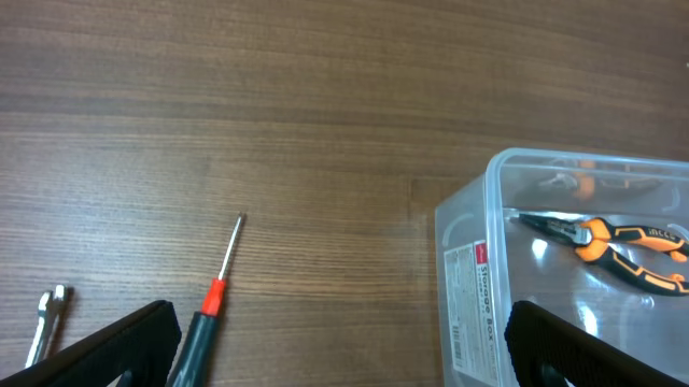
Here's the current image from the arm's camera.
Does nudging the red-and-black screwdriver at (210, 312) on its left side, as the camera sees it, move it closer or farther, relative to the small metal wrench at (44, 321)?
farther
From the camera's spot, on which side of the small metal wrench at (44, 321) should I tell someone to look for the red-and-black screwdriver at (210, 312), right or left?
right
